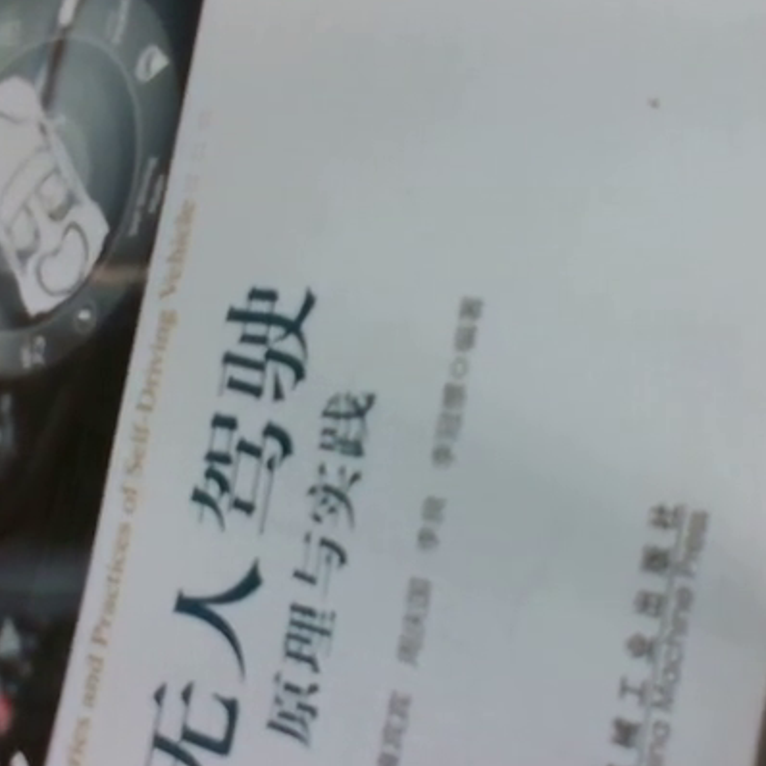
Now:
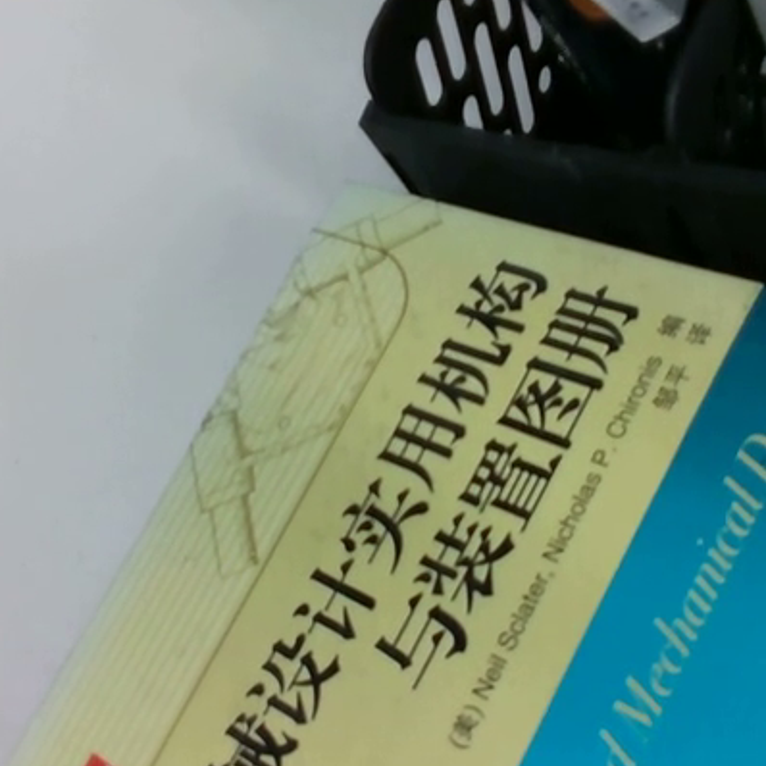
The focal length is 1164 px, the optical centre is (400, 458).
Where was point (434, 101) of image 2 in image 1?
out of view
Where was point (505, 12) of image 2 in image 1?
out of view
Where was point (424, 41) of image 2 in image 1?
out of view
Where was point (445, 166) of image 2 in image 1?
out of view
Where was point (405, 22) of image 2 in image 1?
out of view
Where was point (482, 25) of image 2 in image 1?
out of view
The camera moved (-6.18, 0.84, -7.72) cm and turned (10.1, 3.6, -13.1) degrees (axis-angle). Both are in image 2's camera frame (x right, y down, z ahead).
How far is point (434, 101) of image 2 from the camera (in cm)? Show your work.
Same point in image 1: out of view, so can't triangulate
Estimated depth ≈ 30.4 cm
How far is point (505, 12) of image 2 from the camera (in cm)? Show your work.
Same point in image 1: out of view, so can't triangulate
Estimated depth ≈ 31.7 cm
